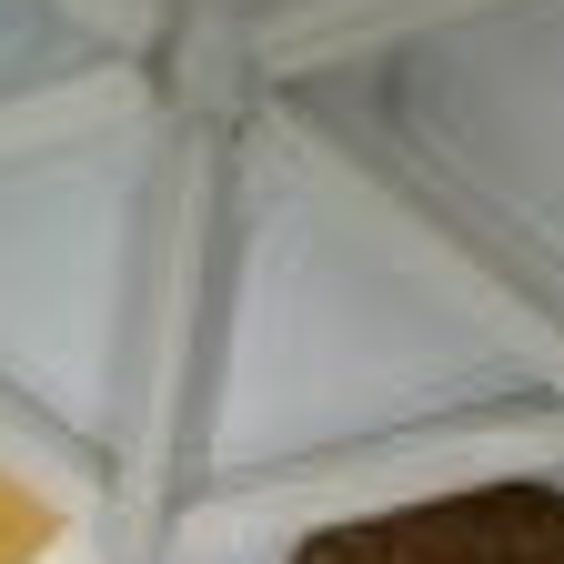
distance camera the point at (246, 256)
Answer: 10 inches
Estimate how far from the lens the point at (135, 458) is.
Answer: 10 inches
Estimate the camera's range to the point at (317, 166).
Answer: 9 inches
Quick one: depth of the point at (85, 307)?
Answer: 10 inches
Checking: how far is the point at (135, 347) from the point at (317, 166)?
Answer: 2 inches
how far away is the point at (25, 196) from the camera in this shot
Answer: 10 inches
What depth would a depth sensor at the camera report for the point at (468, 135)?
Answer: 9 inches
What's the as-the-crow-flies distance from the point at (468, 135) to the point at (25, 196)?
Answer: 3 inches
